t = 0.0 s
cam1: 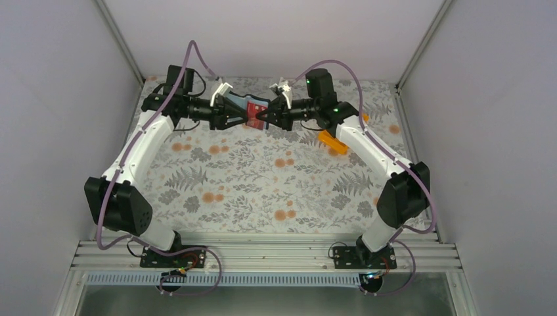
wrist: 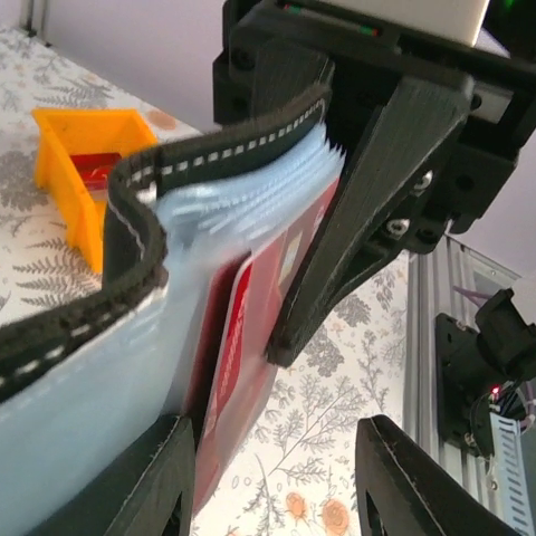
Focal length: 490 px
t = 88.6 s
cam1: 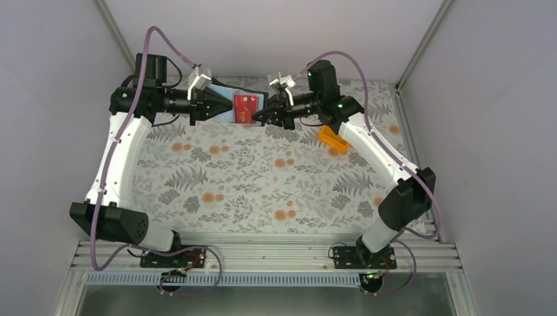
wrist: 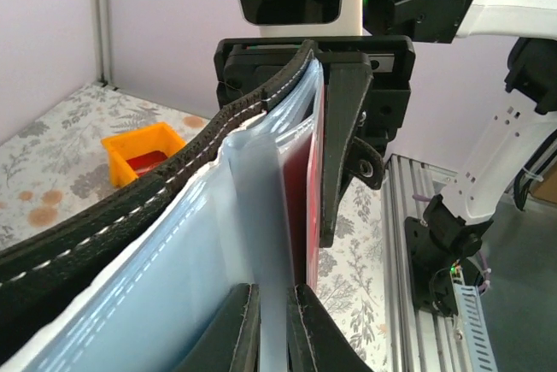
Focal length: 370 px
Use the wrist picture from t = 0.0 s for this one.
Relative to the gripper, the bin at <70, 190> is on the left.
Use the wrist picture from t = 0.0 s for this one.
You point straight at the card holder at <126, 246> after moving 2 cm to the left and 5 cm up.
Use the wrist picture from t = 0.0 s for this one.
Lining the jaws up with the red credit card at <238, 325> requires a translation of 1 cm to the left and 3 cm up.
